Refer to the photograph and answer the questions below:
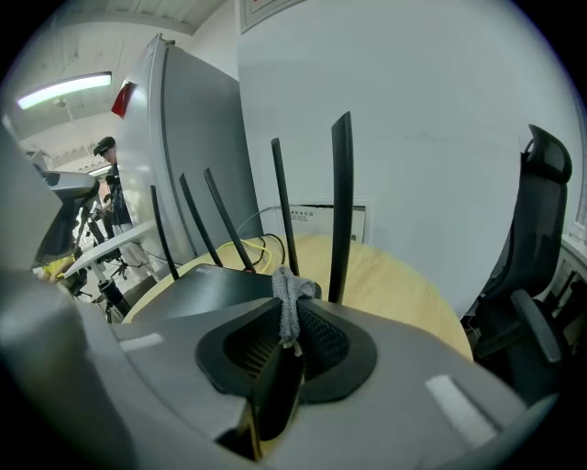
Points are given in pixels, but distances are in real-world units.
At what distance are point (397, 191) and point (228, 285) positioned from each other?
40.4 centimetres

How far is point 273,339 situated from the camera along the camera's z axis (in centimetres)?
8.8

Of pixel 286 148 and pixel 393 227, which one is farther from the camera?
pixel 286 148

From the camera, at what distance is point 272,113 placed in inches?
13.70

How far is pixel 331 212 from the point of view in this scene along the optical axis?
369mm

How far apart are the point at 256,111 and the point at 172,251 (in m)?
0.528

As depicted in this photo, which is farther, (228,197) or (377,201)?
(228,197)

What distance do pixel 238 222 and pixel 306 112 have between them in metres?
0.509

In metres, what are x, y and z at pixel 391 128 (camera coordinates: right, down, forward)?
(0.226, -0.236, 0.234)

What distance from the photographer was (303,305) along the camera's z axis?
3.66 inches

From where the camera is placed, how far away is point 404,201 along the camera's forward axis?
28.6 cm

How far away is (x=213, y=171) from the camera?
452mm

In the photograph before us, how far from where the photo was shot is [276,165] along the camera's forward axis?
143 millimetres

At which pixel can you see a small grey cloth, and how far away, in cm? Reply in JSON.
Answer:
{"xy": [293, 296], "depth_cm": 10.2}

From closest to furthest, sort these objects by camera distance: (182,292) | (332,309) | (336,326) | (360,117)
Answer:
(336,326), (332,309), (182,292), (360,117)

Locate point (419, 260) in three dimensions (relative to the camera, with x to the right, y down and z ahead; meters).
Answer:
(0.362, 0.082, 0.310)

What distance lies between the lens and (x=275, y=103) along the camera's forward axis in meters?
0.329

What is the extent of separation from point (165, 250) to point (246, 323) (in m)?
0.233

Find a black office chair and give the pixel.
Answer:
[542, 276]
